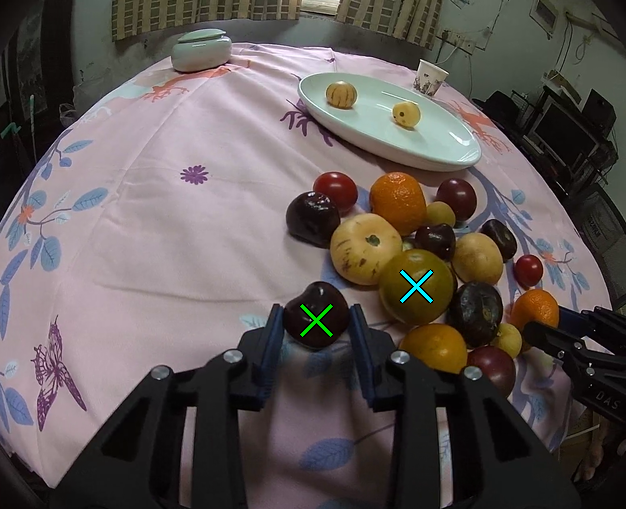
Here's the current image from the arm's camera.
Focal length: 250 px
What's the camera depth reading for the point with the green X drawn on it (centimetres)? 11.2 cm
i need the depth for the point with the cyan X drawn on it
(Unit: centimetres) 10.7 cm
